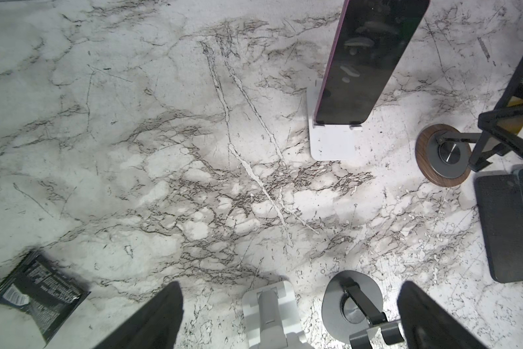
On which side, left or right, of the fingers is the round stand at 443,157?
right
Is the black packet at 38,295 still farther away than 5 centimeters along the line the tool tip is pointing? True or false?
true
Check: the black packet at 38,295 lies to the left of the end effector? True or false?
true
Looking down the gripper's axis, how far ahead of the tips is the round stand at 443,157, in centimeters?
around 24.2 centimeters
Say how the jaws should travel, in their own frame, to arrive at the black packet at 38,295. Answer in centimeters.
left by 26.5 centimeters, down by 13.0 centimeters, forward by 9.6 centimeters
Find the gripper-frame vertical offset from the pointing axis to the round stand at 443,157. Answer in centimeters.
down by 4.9 centimeters
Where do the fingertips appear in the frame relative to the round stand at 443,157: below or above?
below
